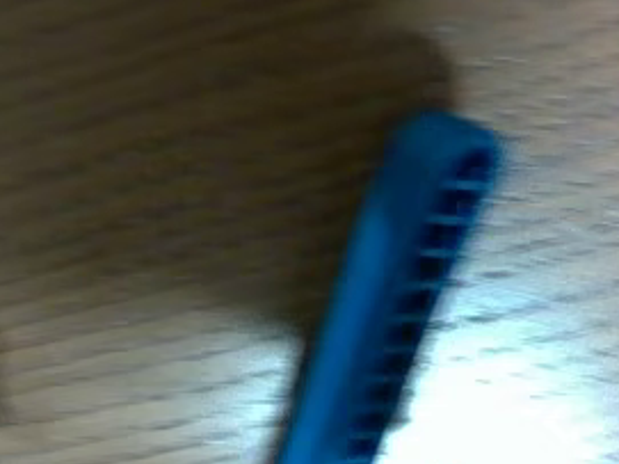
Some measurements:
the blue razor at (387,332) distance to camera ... 9 centimeters
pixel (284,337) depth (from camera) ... 10 centimeters
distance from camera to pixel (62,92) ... 9 centimeters
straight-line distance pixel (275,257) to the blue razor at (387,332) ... 2 centimeters
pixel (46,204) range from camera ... 9 centimeters
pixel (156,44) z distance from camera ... 8 centimeters
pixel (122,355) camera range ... 10 centimeters
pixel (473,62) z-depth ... 9 centimeters
